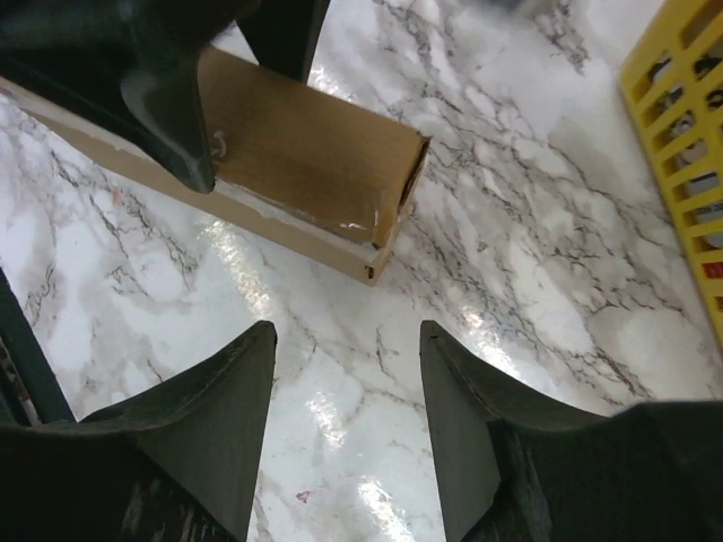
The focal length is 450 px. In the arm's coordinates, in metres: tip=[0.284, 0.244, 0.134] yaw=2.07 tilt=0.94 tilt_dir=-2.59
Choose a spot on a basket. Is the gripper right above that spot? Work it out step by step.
Basket: at (671, 78)
Where the gripper would land: (367, 320)
Gap right in the picture: about 0.144 m
Gap up in the picture: about 0.111 m
Picture right, in the arm's axes = (cos(yaw), sin(yaw)) = (cos(2.07), sin(2.07)) = (-0.479, 0.878)
Picture up, in the arm's axes = (-sin(yaw), cos(yaw)) = (-0.878, -0.479)
Move = gap right * picture right + gap up * picture up = 0.144 * (-0.479, 0.878) + 0.111 * (-0.878, -0.479) = (-0.166, 0.073) m
Goal = tip + move = (0.284, 0.244) + (-0.166, 0.073) = (0.118, 0.317) m
Distance to move = sqrt((-0.166)^2 + 0.073^2) = 0.181 m
Lined up (within 0.02 m)? 0.181 >= 0.02, so no
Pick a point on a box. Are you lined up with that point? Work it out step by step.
Box: at (318, 174)
Where the gripper would land: (367, 320)
Gap right in the picture: about -0.011 m
Gap up in the picture: about 0.057 m
Picture right, in the arm's axes = (cos(yaw), sin(yaw)) = (cos(2.07), sin(2.07)) = (-0.479, 0.878)
Picture up, in the arm's axes = (-sin(yaw), cos(yaw)) = (-0.878, -0.479)
Move = gap right * picture right + gap up * picture up = -0.011 * (-0.479, 0.878) + 0.057 * (-0.878, -0.479) = (-0.045, -0.037) m
Goal = tip + move = (0.284, 0.244) + (-0.045, -0.037) = (0.239, 0.207) m
Distance to move = sqrt((-0.045)^2 + (-0.037)^2) = 0.058 m
Lined up (within 0.02 m)? 0.058 >= 0.02, so no
